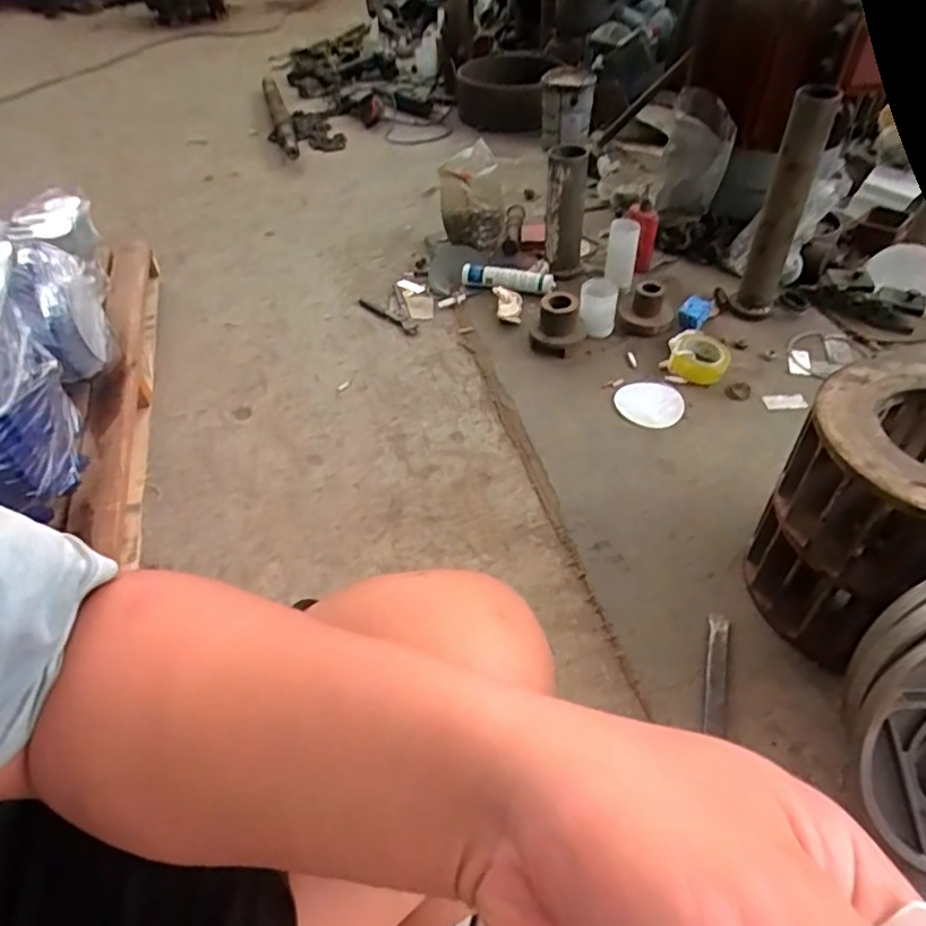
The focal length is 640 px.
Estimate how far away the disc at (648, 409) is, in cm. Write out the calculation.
Edges: (613, 403), (685, 408)
Real size: about 14.1 cm
Size in the image = sqrt((685 - 613)^2 + (408 - 403)^2) = 72 px
Depth = focal length * real size / size in the image = 640 * 14.1 / 72 = 125.3 cm
